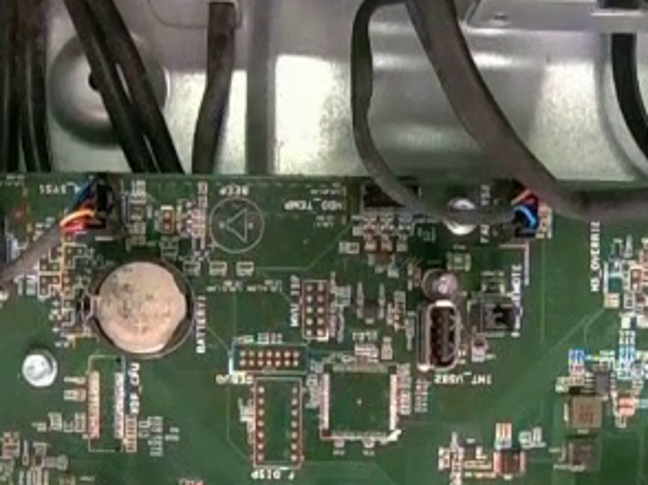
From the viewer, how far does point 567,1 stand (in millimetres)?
121

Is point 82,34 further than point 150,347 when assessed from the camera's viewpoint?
Yes

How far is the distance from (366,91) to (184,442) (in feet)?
0.303

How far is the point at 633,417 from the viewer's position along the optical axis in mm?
196

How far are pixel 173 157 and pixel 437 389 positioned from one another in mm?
83

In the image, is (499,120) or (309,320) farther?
(309,320)

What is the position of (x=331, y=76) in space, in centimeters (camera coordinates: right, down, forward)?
(0.2, -3.9, 21.7)

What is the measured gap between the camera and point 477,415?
195mm

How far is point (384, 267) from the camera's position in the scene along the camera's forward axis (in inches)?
7.80

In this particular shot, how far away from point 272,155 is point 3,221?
64mm

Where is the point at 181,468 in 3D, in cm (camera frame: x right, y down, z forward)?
(-3.2, 5.1, 19.2)

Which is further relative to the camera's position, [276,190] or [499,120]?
[276,190]

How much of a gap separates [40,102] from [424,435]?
0.121 metres

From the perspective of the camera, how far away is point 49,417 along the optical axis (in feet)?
0.632

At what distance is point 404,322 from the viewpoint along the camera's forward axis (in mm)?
197

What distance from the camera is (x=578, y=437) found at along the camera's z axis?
0.639ft

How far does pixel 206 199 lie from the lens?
0.199m

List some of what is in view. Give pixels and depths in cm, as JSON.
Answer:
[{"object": "green motherboard", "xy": [340, 479], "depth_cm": 19.3}]
